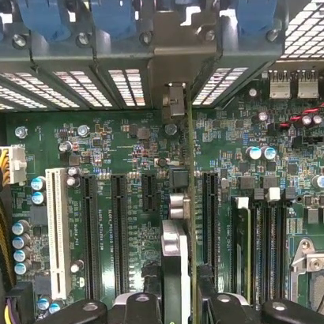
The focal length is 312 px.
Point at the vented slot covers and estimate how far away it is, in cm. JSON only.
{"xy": [68, 86], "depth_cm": 13.9}
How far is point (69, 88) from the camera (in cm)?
14.3
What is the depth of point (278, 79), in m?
0.193
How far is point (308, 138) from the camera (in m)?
0.203
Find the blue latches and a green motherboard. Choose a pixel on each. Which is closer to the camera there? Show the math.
Blue latches: at (112, 10), depth ~ 8.6 cm
Green motherboard: at (107, 145), depth ~ 21.0 cm
Depths: 8.6 < 21.0
Closer: blue latches
